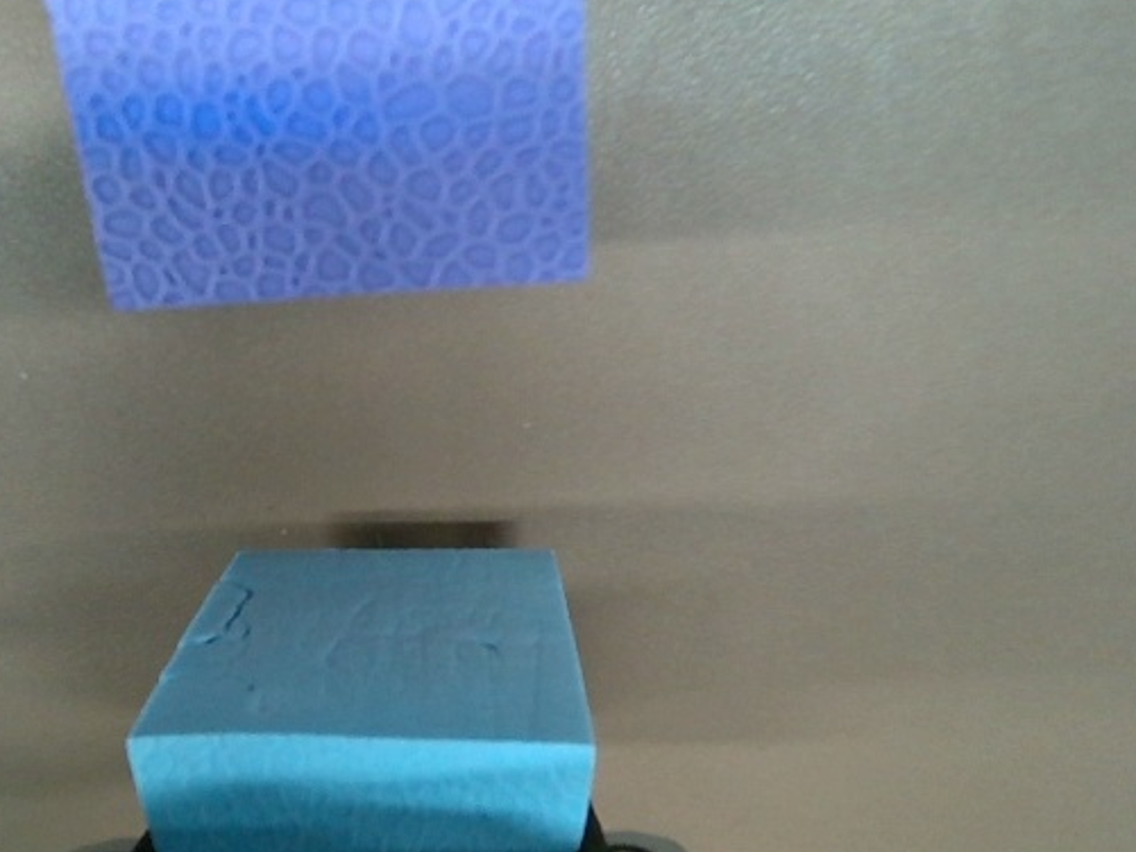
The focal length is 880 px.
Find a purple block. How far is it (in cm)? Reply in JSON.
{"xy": [316, 112], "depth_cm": 9.9}
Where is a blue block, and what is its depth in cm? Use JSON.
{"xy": [368, 780], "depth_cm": 11.1}
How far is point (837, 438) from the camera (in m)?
0.179
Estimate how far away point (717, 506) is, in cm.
18.6
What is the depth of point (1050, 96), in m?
0.154
